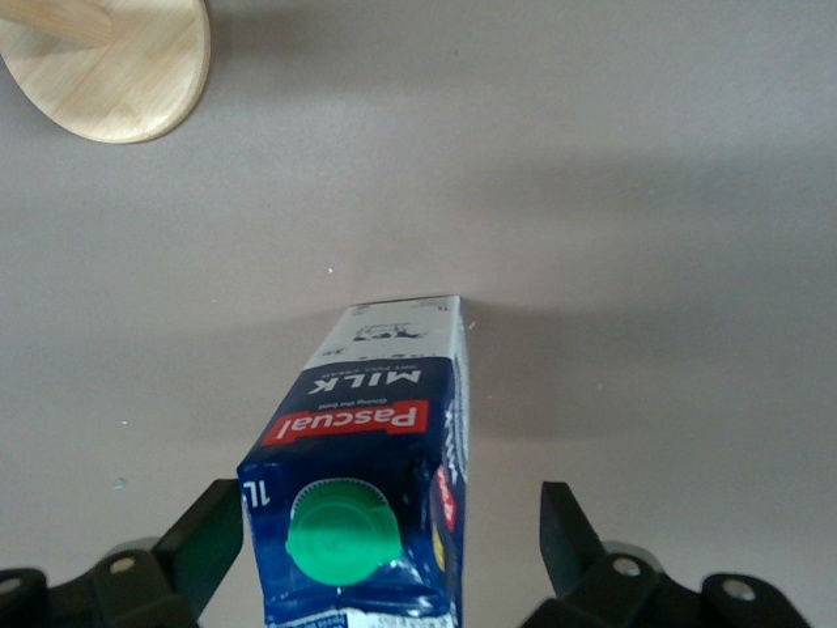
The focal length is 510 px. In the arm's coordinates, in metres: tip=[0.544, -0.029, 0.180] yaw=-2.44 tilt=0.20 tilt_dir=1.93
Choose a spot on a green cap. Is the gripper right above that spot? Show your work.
Green cap: at (344, 535)
Where the gripper would land: (390, 511)
Offset right in the picture ≈ -0.013 m
Offset up in the picture ≈ 0.000 m
Picture right, in the arm's axes = (cos(yaw), sin(yaw)) = (cos(-2.44), sin(-2.44)) = (-0.764, -0.645)
Picture up, in the arm's axes = (-sin(yaw), cos(yaw)) = (0.645, -0.764)
Move = offset right * picture right + offset up * picture up = -0.013 * (-0.764, -0.645) + 0.000 * (0.645, -0.764) = (0.010, 0.008) m
Target = tip + move = (0.544, -0.029) + (0.010, 0.008) = (0.554, -0.021) m
Distance to move = sqrt(0.010^2 + 0.008^2) = 0.013 m
Lined up (within 0.02 m)? 0.013 < 0.02, so yes
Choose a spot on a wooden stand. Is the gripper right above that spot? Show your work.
Wooden stand: at (114, 68)
Where the gripper would land: (390, 511)
Offset right in the picture ≈ -0.180 m
Offset up in the picture ≈ 0.170 m
Picture right, in the arm's axes = (cos(yaw), sin(yaw)) = (cos(-2.44), sin(-2.44)) = (-0.764, -0.645)
Picture up, in the arm's axes = (-sin(yaw), cos(yaw)) = (0.645, -0.764)
Move = offset right * picture right + offset up * picture up = -0.180 * (-0.764, -0.645) + 0.170 * (0.645, -0.764) = (0.247, -0.014) m
Target = tip + move = (0.544, -0.029) + (0.247, -0.014) = (0.791, -0.043) m
Distance to move = sqrt(0.247^2 + (-0.014)^2) = 0.247 m
Lined up (within 0.02 m)? 0.247 >= 0.02, so no
